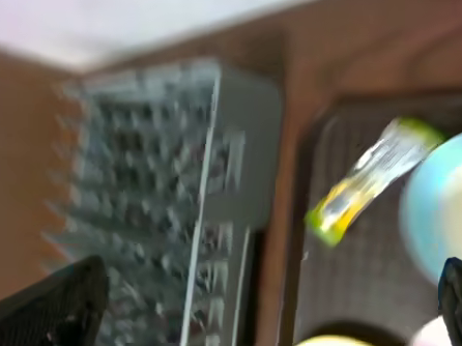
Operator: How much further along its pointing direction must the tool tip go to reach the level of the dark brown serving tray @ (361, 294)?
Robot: 6.7 inches ahead.
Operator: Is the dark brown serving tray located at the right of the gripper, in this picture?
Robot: Yep.
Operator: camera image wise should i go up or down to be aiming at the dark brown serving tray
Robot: Needs to go down.
